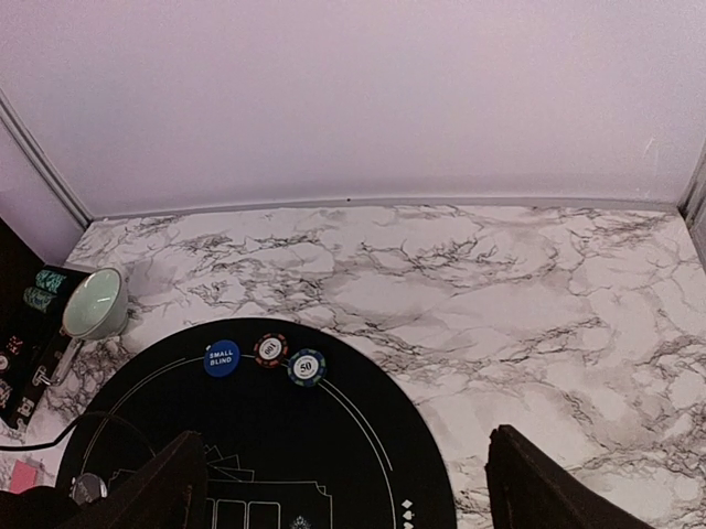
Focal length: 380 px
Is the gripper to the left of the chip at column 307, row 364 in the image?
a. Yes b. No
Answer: b
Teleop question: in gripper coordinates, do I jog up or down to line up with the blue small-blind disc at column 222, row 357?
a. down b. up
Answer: a
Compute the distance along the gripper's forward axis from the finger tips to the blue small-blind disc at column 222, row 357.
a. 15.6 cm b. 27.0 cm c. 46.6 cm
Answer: b
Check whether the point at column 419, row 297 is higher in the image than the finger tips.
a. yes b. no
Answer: a
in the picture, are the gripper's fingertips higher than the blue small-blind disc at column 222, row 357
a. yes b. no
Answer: b
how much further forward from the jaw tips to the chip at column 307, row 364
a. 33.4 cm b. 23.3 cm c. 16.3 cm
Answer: b
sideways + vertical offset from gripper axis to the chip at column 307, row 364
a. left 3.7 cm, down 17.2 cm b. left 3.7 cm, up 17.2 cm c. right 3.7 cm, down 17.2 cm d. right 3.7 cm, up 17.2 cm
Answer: a
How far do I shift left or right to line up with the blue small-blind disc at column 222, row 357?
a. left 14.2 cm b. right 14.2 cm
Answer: a
